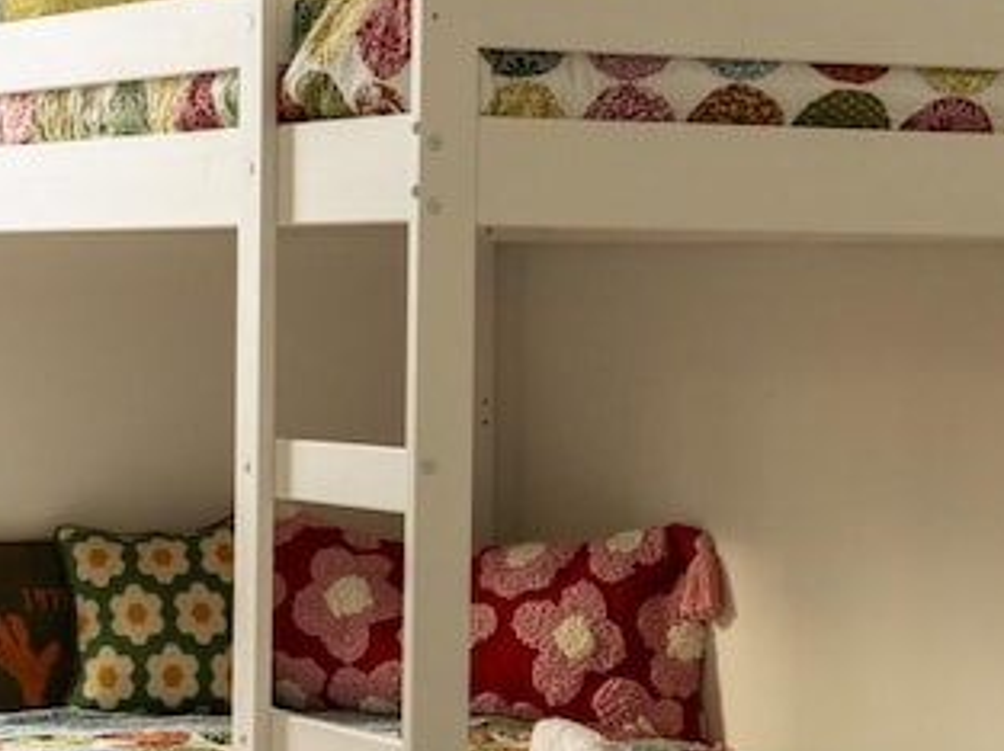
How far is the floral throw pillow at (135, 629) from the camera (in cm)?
464.8
